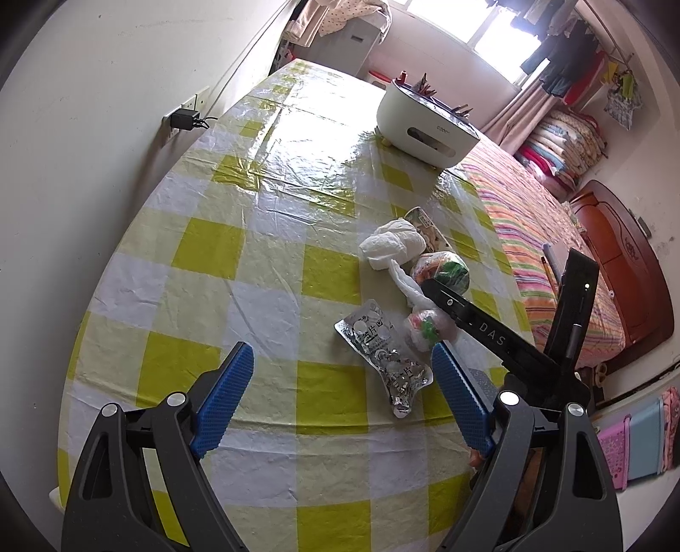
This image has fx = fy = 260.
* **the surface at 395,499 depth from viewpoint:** 5.9 in
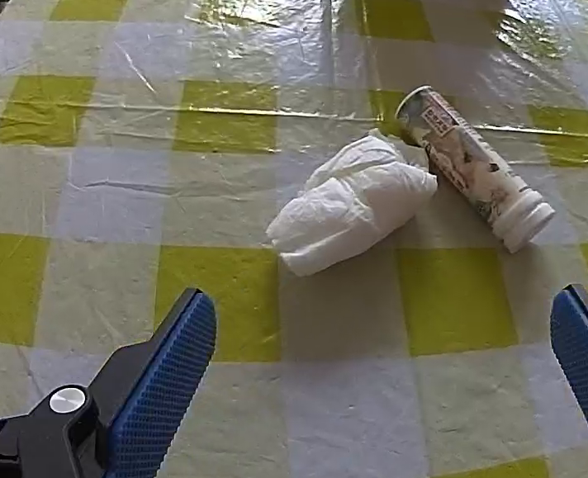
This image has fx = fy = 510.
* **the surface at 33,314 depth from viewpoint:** 8.5 in
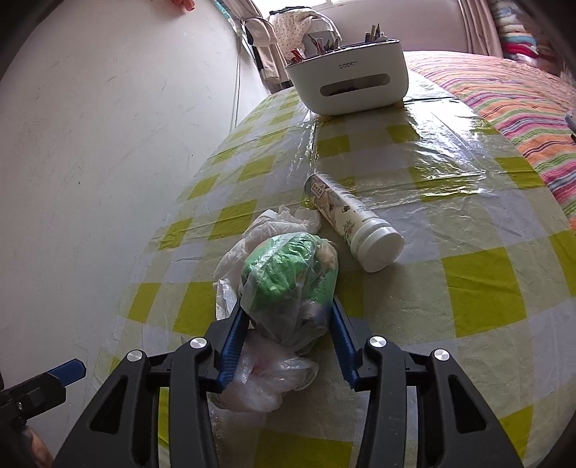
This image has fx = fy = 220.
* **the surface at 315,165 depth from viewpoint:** 10.2 in
